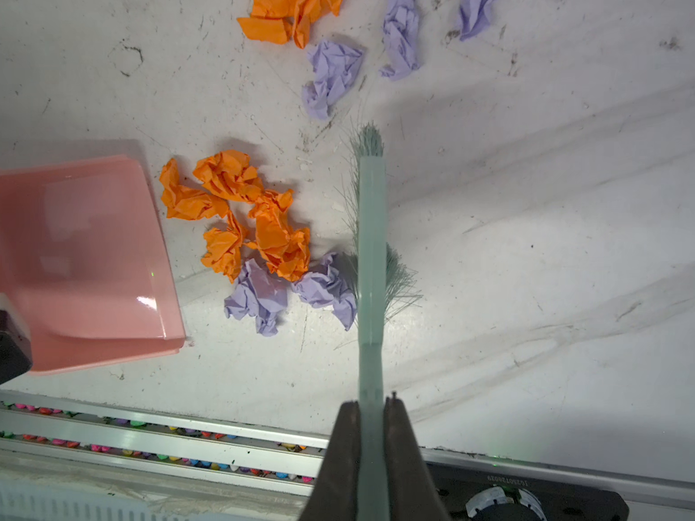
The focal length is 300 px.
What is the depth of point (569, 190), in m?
0.211
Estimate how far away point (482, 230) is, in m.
0.219
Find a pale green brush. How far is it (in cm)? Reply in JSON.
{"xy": [379, 277], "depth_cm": 9.7}
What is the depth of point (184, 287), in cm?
24.1
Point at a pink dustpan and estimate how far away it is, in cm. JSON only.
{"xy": [53, 234], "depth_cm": 23.8}
